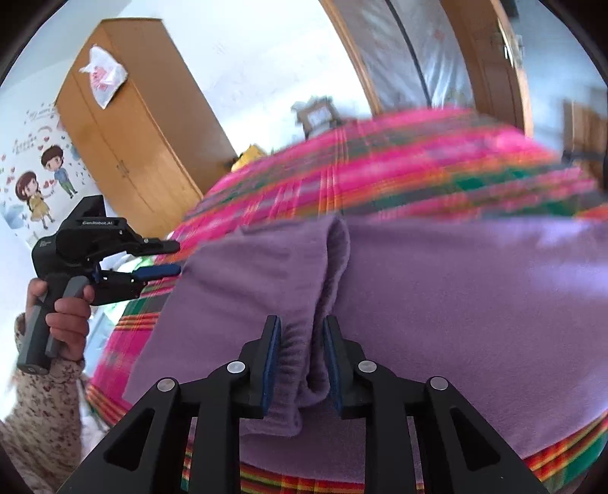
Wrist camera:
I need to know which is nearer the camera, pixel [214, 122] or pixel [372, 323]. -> pixel [372, 323]
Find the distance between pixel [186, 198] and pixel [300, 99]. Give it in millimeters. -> 883mm
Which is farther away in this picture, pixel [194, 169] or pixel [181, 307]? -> pixel [194, 169]
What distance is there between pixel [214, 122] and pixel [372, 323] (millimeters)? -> 1611mm
